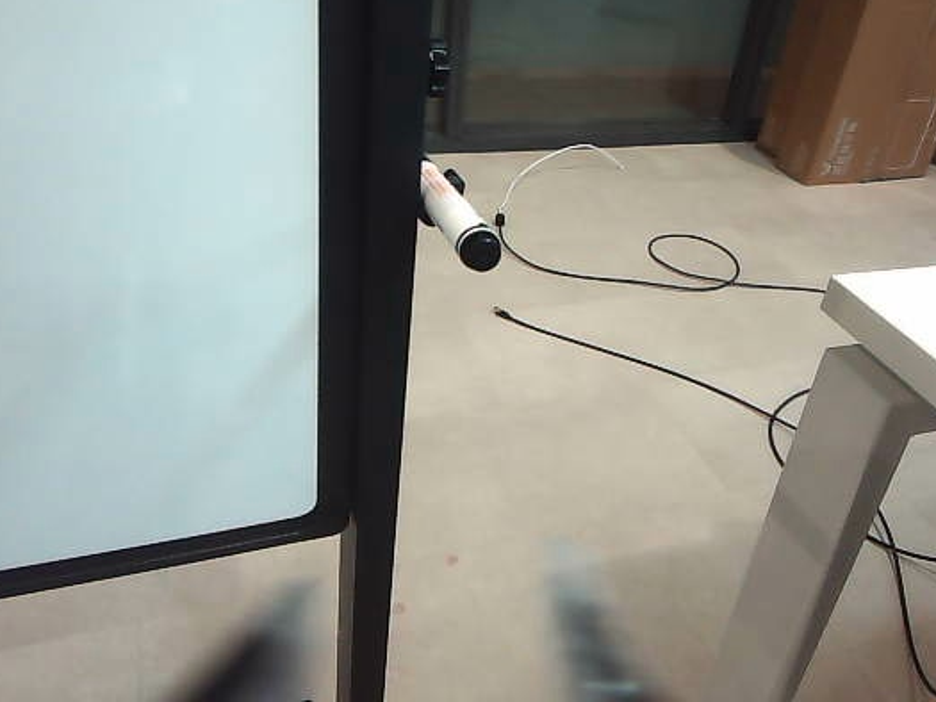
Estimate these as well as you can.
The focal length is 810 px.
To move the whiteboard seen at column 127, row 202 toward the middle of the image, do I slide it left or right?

right

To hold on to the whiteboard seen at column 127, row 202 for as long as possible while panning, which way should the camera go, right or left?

left

